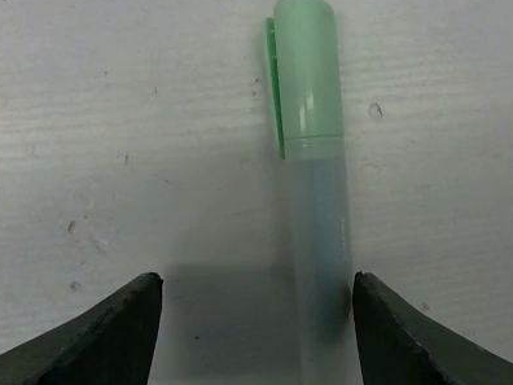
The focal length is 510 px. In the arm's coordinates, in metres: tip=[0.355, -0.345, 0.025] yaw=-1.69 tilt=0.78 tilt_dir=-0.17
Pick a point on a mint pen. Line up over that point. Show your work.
Mint pen: pixel (301, 33)
Spot straight below the gripper: (262, 279)
Gap right in the picture ≈ 0.010 m
Gap up in the picture ≈ 0.073 m
Picture right, in the arm's axes = (cos(yaw), sin(yaw)) = (cos(-1.69), sin(-1.69)) = (-0.119, -0.993)
Picture up, in the arm's axes = (-sin(yaw), cos(yaw)) = (0.993, -0.119)
Move = gap right × picture right + gap up × picture up = 0.010 × (-0.119, -0.993) + 0.073 × (0.993, -0.119) = (0.071, -0.019) m
Target = tip + move = (0.355, -0.345) + (0.071, -0.019) = (0.426, -0.364) m
Length of the move = √(0.071² + (-0.019)²) = 0.073 m
Lined up before the move (within 0.02 m)? 0.073 ≥ 0.02, so no
